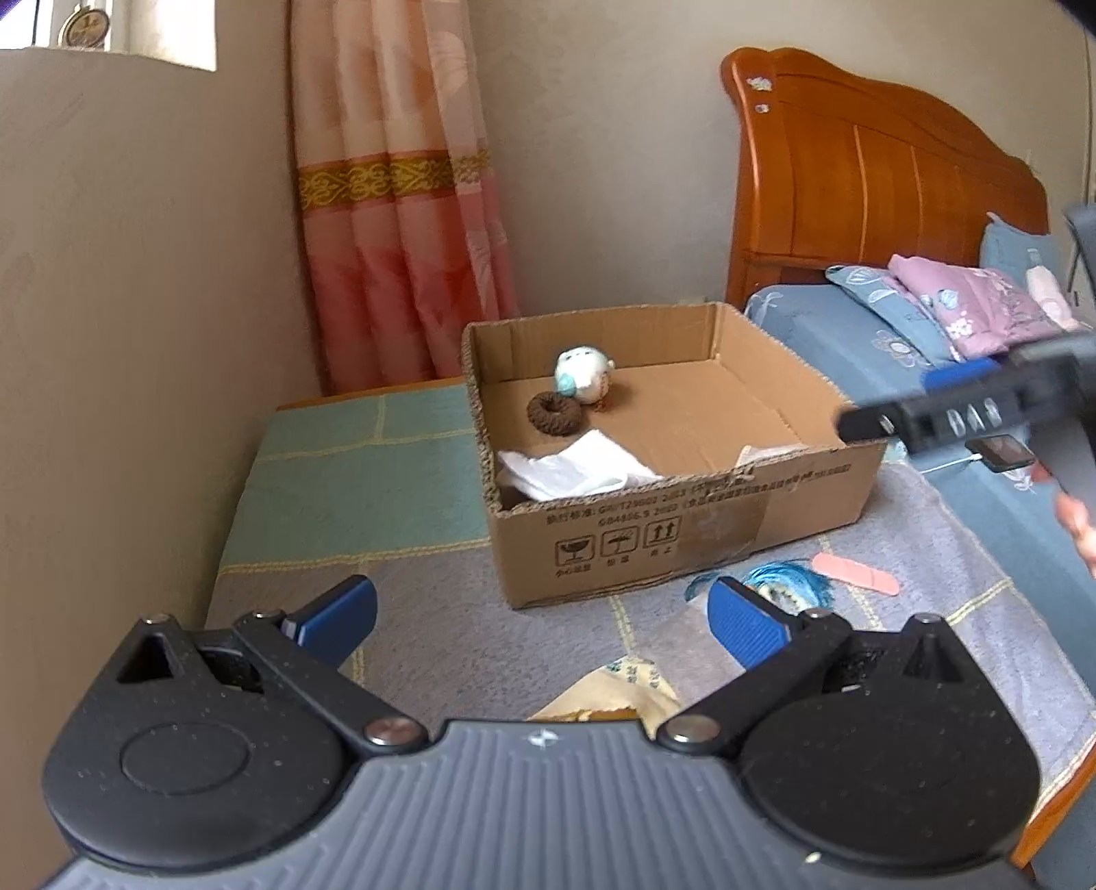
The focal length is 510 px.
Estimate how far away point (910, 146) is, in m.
0.96
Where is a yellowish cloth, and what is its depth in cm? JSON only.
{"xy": [616, 691], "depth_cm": 21.5}
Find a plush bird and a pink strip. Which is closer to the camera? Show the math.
Plush bird: pixel (583, 374), depth: about 39.5 cm
Pink strip: pixel (855, 574), depth: about 28.4 cm
Depths: 28.4 < 39.5
Closer: pink strip
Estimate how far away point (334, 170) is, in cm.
59.9
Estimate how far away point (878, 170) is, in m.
0.98
